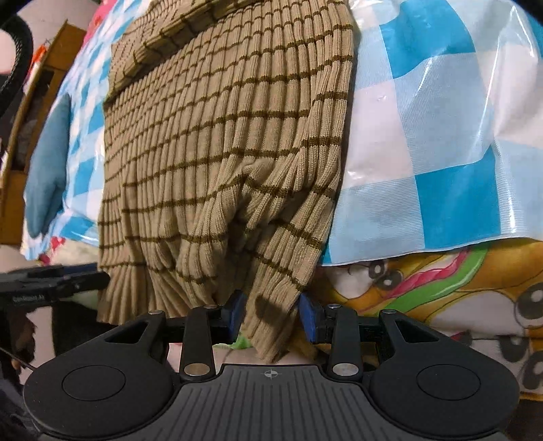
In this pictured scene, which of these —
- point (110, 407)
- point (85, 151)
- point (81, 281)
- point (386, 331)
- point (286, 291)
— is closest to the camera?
point (110, 407)

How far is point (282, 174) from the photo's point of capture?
0.141m

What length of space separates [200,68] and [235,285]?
7.40 inches

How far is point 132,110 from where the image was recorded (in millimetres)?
258

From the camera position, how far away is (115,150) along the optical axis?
26.3 cm

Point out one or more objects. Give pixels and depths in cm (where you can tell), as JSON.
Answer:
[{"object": "teal cloth", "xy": [48, 169]}, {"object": "cardboard box", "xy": [21, 112]}, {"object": "sweater", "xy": [221, 135], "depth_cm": 16.4}]

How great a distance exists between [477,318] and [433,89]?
11.7 centimetres

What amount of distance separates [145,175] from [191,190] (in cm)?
7.5

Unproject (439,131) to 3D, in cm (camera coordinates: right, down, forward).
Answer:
(8.4, -5.2, 9.8)

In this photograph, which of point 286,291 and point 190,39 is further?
point 190,39

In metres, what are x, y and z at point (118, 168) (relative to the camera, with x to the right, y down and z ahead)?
(-0.180, -0.077, 0.251)

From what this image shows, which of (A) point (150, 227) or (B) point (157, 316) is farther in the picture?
(A) point (150, 227)

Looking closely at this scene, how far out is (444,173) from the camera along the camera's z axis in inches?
3.96

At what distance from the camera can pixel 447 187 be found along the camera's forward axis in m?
0.100

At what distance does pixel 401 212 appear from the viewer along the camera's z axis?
118 millimetres

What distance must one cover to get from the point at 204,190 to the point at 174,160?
0.045 metres

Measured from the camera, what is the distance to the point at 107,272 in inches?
9.15

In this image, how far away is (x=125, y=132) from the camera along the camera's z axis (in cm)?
25.8
